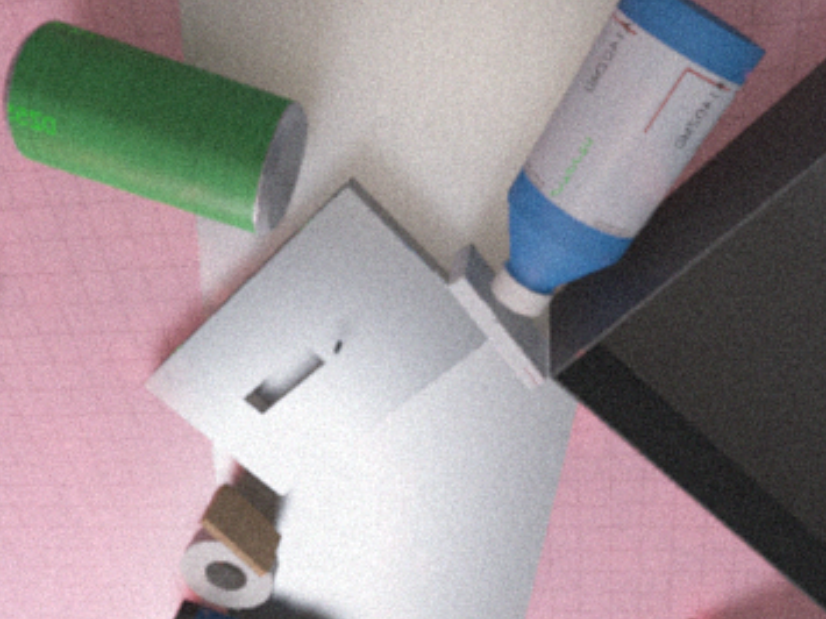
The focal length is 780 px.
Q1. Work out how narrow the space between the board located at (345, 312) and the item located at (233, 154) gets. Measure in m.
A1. 0.014

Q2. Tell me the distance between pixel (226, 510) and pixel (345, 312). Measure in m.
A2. 0.179

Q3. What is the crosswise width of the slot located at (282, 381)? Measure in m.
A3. 0.017

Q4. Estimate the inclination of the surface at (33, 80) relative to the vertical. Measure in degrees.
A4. 61

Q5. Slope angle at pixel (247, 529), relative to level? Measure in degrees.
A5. 90

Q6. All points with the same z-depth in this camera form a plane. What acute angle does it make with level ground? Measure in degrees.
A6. 30

